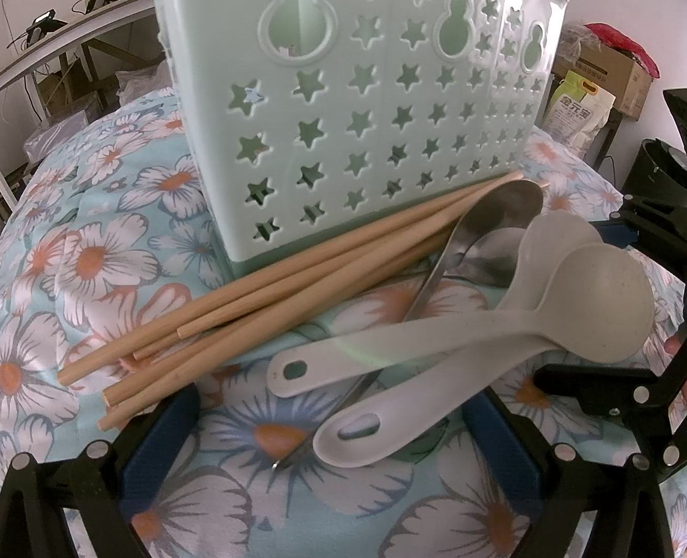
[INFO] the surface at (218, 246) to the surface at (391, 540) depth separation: 7.8 cm
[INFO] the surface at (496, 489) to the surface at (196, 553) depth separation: 2.2 cm
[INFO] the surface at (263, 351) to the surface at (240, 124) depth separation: 3.4 cm
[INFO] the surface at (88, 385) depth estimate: 10.2 cm
